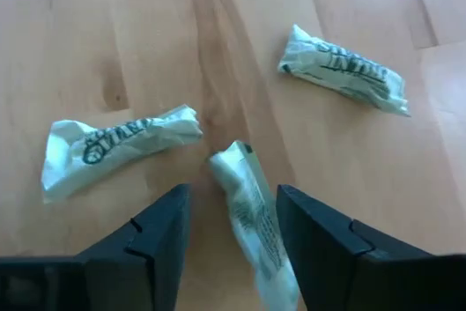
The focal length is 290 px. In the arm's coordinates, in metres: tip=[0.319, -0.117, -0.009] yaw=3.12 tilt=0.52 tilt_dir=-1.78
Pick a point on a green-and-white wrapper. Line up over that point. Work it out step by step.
Green-and-white wrapper: pixel (233, 164)
Spot straight below the gripper: (238, 200)
Offset right in the image ≈ -0.003 m
Offset up in the image ≈ 0.013 m
Image right, in the arm's axes = (cos(yaw), sin(yaw)) = (cos(3.12), sin(3.12)) = (-1.000, 0.022)
Image up, in the arm's axes = (-sin(yaw), cos(yaw)) = (-0.022, -1.000)
Move = offset right * image right + offset up * image up = -0.003 * (-1.000, 0.022) + 0.013 * (-0.022, -1.000) = (0.003, -0.013) m
New position = tip + move = (0.319, -0.117) + (0.003, -0.013) = (0.322, -0.130) m
Distance to move = sqrt(0.003^2 + (-0.013)^2) = 0.013 m
Lined up already (within 0.02 m)? 0.013 < 0.02, so yes
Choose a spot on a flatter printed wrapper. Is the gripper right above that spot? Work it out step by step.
Flatter printed wrapper: pixel (88, 151)
Spot straight below the gripper: (238, 200)
Offset right in the image ≈ -0.052 m
Offset up in the image ≈ 0.016 m
Image right, in the arm's axes = (cos(yaw), sin(yaw)) = (cos(3.12), sin(3.12)) = (-1.000, 0.022)
Image up, in the arm's axes = (-sin(yaw), cos(yaw)) = (-0.022, -1.000)
Move = offset right * image right + offset up * image up = -0.052 * (-1.000, 0.022) + 0.016 * (-0.022, -1.000) = (0.052, -0.017) m
New position = tip + move = (0.319, -0.117) + (0.052, -0.017) = (0.371, -0.134) m
Distance to move = sqrt(0.052^2 + (-0.017)^2) = 0.055 m
Lined up (within 0.02 m)? 0.055 >= 0.02, so no
